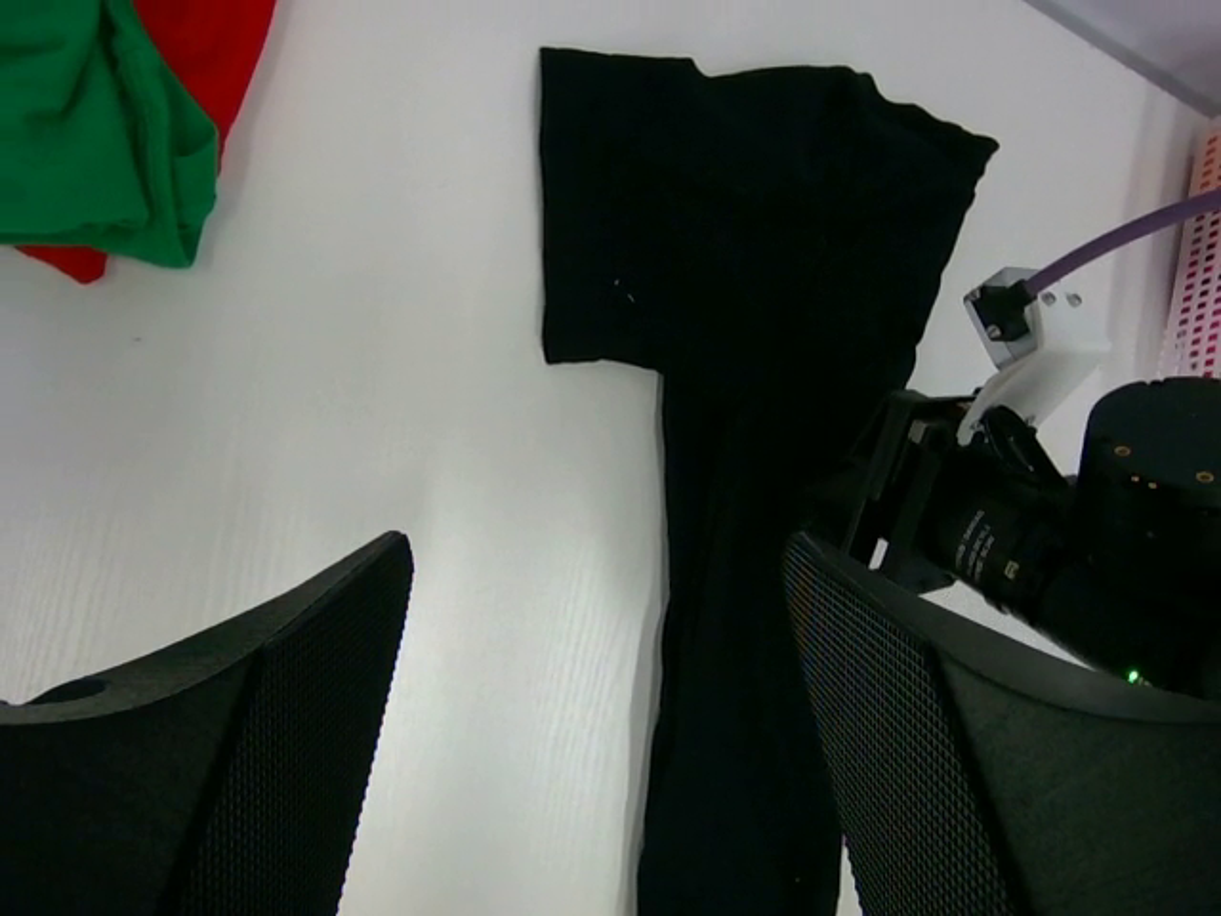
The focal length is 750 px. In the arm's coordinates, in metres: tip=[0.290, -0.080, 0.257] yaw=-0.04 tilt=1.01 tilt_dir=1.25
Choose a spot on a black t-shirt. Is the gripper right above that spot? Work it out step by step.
Black t-shirt: at (752, 228)
Spot straight below the gripper: (404, 532)
Error right in the picture ≈ 0.194 m
Error up in the picture ≈ 0.177 m
Picture right, in the arm's axes = (cos(yaw), sin(yaw)) = (cos(-0.04), sin(-0.04)) = (0.999, -0.040)
Picture up, in the arm's axes = (-sin(yaw), cos(yaw)) = (0.040, 0.999)
Move = error right * picture right + error up * picture up = 0.194 * (0.999, -0.040) + 0.177 * (0.040, 0.999) = (0.201, 0.169) m
New position = tip + move = (0.290, -0.080) + (0.201, 0.169) = (0.491, 0.089) m
Distance to move = sqrt(0.201^2 + 0.169^2) = 0.263 m
Lined up (within 0.02 m)? 0.263 >= 0.02, so no
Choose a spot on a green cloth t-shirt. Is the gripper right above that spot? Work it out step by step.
Green cloth t-shirt: at (107, 147)
Spot straight below the gripper: (404, 532)
Error right in the picture ≈ -0.122 m
Error up in the picture ≈ 0.148 m
Picture right, in the arm's axes = (cos(yaw), sin(yaw)) = (cos(-0.04), sin(-0.04)) = (0.999, -0.040)
Picture up, in the arm's axes = (-sin(yaw), cos(yaw)) = (0.040, 0.999)
Move = error right * picture right + error up * picture up = -0.122 * (0.999, -0.040) + 0.148 * (0.040, 0.999) = (-0.116, 0.153) m
New position = tip + move = (0.290, -0.080) + (-0.116, 0.153) = (0.174, 0.073) m
Distance to move = sqrt((-0.116)^2 + 0.153^2) = 0.192 m
Lined up (within 0.02 m)? 0.192 >= 0.02, so no
